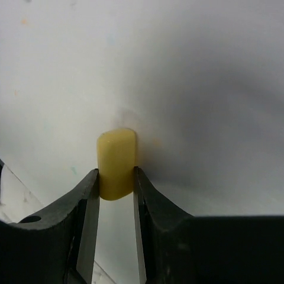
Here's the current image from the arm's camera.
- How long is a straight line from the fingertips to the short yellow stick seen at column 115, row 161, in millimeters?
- approximately 18 mm
